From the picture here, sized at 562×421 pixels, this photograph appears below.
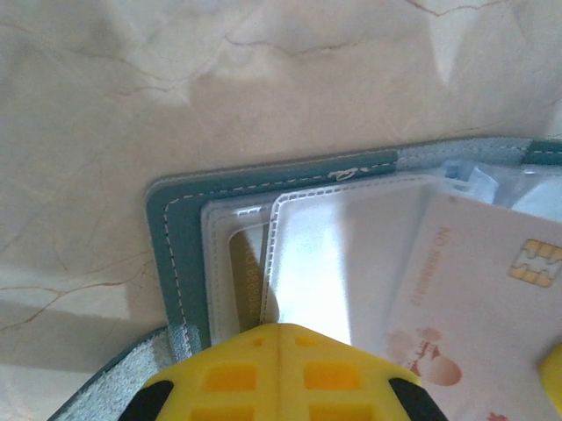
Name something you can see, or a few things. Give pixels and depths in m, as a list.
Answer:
- darker card (244, 272): 0.079 m
- pale card (474, 289): 0.080 m

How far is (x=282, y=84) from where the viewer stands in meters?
0.066

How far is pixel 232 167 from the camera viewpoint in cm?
7.1

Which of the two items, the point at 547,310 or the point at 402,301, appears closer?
the point at 547,310

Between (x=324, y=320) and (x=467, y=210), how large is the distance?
4.7cm

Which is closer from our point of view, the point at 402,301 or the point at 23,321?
the point at 23,321

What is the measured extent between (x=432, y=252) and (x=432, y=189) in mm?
16

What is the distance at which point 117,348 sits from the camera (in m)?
0.085

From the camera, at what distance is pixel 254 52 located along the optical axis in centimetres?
6.1

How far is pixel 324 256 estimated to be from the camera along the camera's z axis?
85mm

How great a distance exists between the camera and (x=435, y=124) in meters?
0.086

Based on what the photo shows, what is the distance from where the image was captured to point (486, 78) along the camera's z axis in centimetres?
8.4

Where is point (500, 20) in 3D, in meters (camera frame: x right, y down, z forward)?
(0.051, -0.043, 0.077)

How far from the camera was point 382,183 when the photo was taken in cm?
8.2

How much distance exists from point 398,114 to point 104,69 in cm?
6.1

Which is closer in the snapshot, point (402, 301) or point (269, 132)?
point (269, 132)

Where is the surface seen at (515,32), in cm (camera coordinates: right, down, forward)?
(5.6, -4.2, 8.0)

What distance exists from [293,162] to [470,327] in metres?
0.058
